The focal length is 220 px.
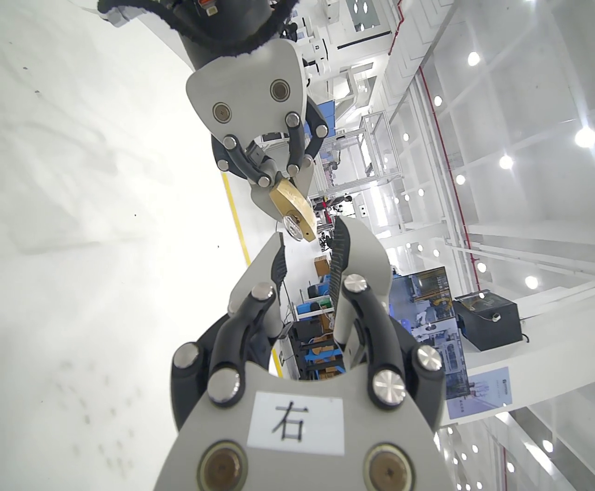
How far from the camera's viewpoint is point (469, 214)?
563.4 centimetres

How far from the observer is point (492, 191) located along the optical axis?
4794 millimetres

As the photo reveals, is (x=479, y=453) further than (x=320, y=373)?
Yes

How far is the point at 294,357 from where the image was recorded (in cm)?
285.2

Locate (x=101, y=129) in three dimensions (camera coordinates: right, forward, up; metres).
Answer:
(-0.242, 0.242, 0.128)

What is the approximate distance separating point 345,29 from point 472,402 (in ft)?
28.492

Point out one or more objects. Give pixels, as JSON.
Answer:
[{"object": "padlock", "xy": [289, 200]}]

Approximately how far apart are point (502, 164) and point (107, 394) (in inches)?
243.13

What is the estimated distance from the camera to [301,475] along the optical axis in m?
0.052

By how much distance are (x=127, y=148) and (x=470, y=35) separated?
6668 millimetres

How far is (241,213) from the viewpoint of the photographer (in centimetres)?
250.1

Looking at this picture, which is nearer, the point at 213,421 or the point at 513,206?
the point at 213,421

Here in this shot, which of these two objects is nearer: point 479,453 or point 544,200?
point 544,200

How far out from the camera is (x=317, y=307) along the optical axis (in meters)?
3.616

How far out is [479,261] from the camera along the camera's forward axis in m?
5.572

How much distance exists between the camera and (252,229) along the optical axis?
2715 millimetres

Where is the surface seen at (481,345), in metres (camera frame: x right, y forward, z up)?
(2.296, 2.785, -1.404)

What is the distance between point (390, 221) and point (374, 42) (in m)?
5.329
